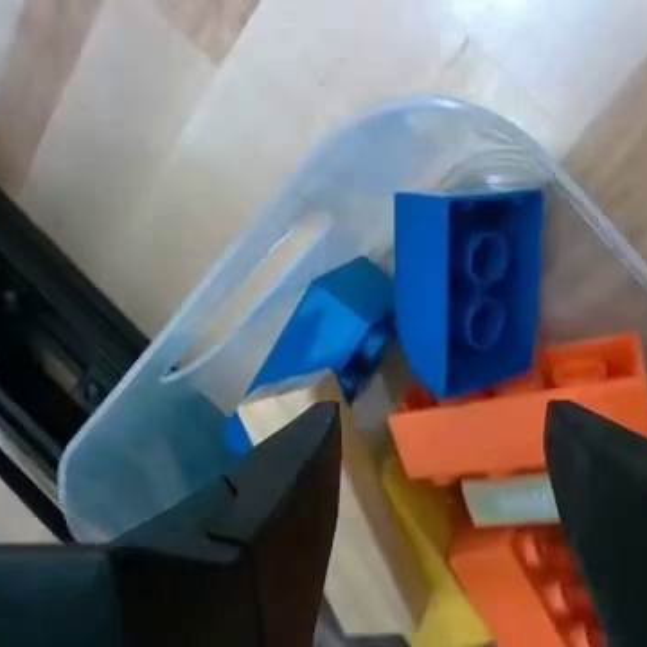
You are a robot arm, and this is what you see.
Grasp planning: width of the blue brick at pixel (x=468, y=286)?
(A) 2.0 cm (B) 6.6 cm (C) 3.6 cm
(C) 3.6 cm
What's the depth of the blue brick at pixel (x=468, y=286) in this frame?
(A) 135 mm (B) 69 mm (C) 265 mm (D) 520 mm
(A) 135 mm
